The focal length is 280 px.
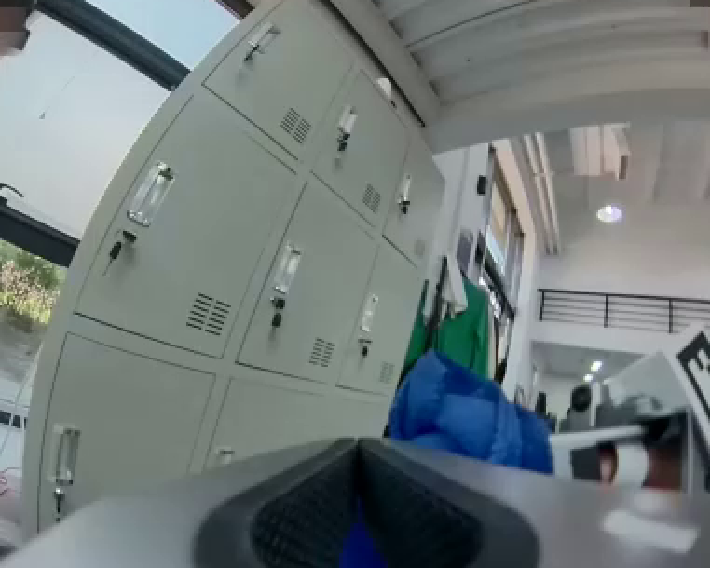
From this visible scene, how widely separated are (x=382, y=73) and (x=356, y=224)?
4.908ft

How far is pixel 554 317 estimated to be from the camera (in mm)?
5373

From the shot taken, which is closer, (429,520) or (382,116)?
(429,520)

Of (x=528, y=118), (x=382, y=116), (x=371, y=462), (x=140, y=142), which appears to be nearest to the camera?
(x=371, y=462)

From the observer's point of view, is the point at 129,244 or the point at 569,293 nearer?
the point at 129,244

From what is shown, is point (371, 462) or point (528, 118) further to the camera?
point (528, 118)

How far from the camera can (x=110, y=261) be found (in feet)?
1.141

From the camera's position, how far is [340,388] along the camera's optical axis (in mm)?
713

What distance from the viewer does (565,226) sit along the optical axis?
5.229m

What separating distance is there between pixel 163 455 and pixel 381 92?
110.2 centimetres

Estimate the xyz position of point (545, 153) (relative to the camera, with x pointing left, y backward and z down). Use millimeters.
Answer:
(-3102, -3929, -2164)

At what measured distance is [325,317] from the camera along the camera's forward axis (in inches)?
26.37

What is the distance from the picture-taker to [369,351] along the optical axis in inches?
31.37

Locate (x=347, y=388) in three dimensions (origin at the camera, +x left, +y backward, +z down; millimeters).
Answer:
(20, -732, 284)

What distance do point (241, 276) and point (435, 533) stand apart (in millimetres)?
521

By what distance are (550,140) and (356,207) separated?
482.9 cm

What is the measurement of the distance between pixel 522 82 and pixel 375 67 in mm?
930

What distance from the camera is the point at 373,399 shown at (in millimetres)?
820

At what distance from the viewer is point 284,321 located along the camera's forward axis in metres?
0.585

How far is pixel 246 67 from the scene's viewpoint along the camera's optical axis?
0.491 m

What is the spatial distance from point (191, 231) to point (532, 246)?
21.160ft

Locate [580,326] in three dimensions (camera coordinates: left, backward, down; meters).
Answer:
(-4.706, -4.949, 0.838)

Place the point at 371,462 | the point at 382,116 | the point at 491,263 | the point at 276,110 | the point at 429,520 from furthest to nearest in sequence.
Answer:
the point at 491,263 > the point at 382,116 > the point at 276,110 > the point at 371,462 > the point at 429,520
